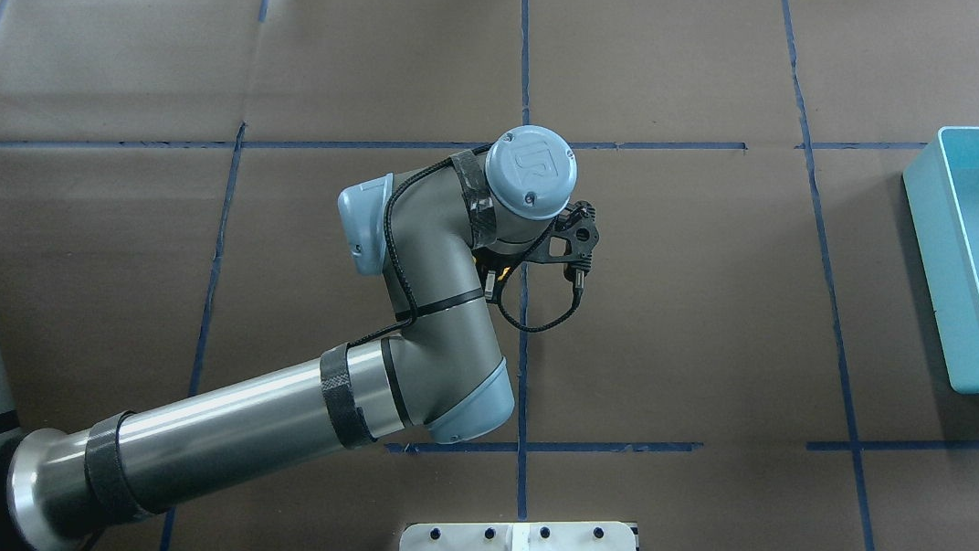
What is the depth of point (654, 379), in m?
0.79
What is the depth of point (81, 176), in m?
0.87
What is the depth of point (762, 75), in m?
0.94
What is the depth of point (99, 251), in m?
0.83
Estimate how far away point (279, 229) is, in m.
0.85
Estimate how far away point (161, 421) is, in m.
0.47
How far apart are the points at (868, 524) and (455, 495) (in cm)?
47.5
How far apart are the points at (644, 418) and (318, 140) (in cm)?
57.5
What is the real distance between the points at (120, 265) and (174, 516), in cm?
32.4
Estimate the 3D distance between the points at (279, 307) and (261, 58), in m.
0.38
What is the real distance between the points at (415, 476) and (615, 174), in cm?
46.4
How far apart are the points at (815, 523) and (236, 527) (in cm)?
65.8
